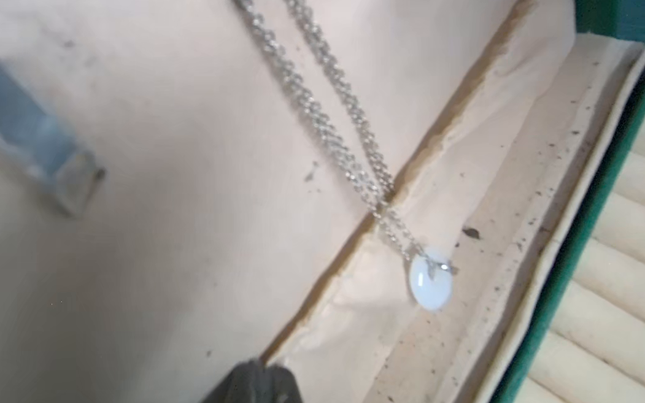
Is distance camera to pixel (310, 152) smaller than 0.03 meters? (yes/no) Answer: No
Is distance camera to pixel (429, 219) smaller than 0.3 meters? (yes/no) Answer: Yes
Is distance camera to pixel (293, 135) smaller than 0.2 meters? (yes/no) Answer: Yes
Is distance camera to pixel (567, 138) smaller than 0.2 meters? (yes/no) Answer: Yes
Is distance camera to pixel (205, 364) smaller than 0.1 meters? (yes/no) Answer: Yes
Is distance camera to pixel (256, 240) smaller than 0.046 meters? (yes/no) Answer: No
